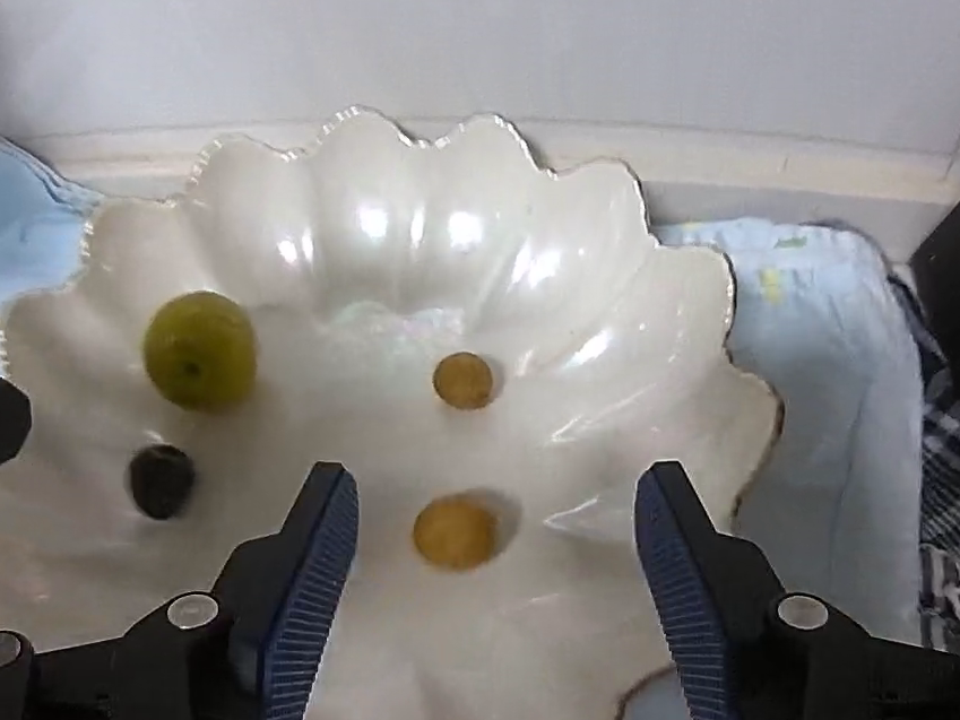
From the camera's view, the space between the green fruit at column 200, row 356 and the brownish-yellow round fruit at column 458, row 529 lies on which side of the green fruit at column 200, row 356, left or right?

right

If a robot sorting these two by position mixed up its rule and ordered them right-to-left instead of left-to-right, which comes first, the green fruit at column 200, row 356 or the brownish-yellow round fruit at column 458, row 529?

the brownish-yellow round fruit

